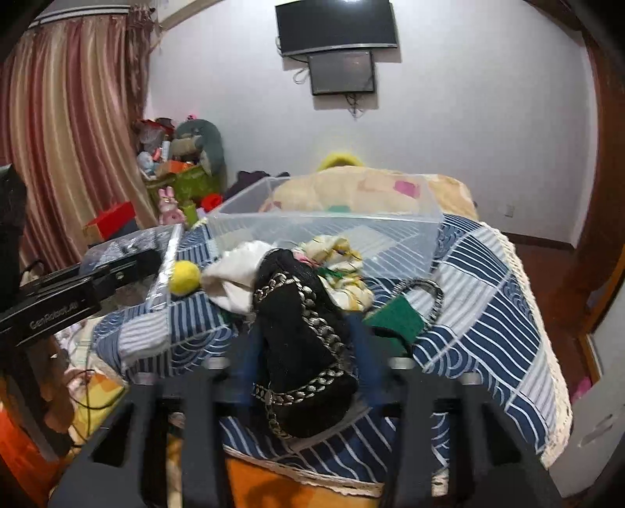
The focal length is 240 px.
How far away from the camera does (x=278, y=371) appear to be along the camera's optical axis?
0.10 metres

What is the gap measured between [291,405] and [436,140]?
1623 millimetres

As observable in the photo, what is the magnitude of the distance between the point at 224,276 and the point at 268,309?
11.3cm

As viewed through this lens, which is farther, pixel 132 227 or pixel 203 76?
pixel 203 76

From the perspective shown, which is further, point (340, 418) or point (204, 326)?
point (204, 326)

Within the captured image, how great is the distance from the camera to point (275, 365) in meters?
0.10

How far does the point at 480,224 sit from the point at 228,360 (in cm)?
36.9

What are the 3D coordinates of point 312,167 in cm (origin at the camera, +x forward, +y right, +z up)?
(159.5, 4.7, 63.7)

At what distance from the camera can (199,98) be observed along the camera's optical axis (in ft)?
4.77

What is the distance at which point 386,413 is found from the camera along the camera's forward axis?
63 millimetres

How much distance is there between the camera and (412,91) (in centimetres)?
109.8

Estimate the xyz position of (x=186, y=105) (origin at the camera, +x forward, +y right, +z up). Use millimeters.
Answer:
(1507, -968, 1255)

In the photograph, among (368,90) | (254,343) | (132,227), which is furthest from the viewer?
(368,90)

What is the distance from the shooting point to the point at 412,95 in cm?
111.5

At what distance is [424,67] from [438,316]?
156.6cm

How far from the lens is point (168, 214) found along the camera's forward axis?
3.339 ft

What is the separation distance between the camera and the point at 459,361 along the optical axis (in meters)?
0.14
